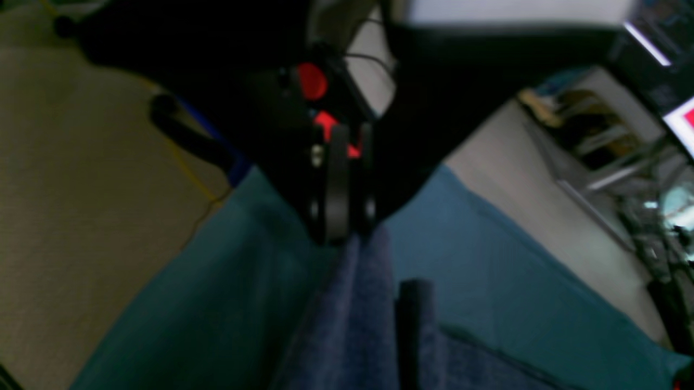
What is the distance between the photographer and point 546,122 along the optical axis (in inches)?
38.48

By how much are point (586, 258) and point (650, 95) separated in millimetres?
436

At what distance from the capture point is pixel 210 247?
115mm

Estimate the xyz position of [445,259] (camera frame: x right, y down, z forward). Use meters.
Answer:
(0.073, 0.048, 0.204)

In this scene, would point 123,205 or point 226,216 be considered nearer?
point 226,216

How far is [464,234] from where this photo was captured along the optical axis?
242 millimetres

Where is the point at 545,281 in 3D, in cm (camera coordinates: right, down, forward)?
(19.2, 8.5, 28.1)

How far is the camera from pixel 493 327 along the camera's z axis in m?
0.192

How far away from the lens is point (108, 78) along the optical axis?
101.8 cm

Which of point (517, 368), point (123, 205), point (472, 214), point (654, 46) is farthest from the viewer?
point (123, 205)

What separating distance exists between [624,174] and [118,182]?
1317 mm

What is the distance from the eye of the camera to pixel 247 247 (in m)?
0.123

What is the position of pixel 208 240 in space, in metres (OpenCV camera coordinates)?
(-0.057, 0.019, 0.116)

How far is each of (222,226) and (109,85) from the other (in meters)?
1.236

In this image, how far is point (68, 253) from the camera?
685mm

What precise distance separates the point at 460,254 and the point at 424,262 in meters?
0.049

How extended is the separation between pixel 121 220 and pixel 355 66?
81.0cm

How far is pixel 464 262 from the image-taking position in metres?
0.218

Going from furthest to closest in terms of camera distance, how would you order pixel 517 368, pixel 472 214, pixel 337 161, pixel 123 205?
pixel 123 205, pixel 472 214, pixel 517 368, pixel 337 161

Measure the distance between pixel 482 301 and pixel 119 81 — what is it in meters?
1.325

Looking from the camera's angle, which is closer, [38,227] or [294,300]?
[294,300]

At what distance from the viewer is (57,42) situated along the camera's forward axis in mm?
968

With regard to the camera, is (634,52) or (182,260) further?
(634,52)
